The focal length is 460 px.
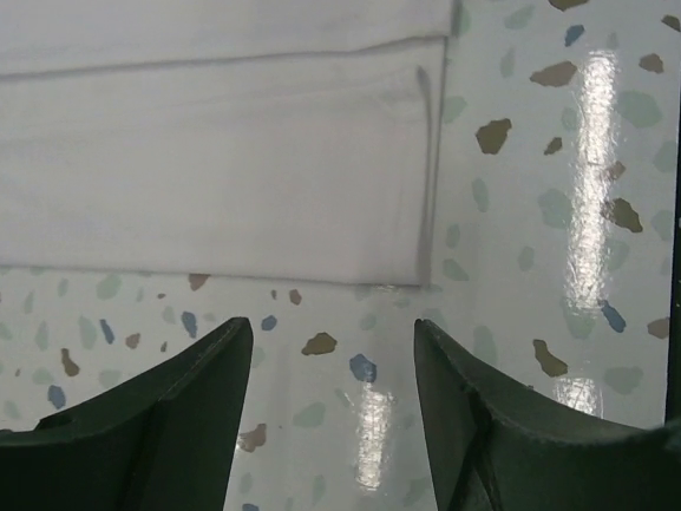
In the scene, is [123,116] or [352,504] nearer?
[352,504]

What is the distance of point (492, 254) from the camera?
0.715ft

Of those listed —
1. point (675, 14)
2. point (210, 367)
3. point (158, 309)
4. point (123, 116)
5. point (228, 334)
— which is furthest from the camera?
point (123, 116)

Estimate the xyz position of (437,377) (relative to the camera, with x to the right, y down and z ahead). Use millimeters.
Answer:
(23, 29, 110)

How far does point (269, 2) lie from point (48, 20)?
16.6 cm

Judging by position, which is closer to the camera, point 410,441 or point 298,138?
point 410,441

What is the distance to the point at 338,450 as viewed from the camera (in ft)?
0.759

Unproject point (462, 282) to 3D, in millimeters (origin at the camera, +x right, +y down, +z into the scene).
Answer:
(59, 13, 221)

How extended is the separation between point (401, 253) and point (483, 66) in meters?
0.103

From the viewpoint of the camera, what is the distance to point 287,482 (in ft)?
0.779

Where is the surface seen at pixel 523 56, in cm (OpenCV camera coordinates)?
(9.1, -9.9, 22.3)

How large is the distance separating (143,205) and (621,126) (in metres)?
0.261

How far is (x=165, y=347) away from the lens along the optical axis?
10.49 inches

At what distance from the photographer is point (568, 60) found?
8.50 inches

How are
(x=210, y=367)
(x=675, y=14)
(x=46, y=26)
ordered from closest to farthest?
(x=210, y=367)
(x=675, y=14)
(x=46, y=26)

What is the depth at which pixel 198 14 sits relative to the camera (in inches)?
11.10

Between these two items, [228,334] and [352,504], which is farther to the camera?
[352,504]

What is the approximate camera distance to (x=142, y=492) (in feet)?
0.236

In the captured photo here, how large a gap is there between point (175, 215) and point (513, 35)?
20.8cm

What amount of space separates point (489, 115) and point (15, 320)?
314 mm

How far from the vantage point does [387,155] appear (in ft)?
0.781

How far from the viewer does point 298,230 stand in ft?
0.817

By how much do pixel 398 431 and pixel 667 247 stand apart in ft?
0.489
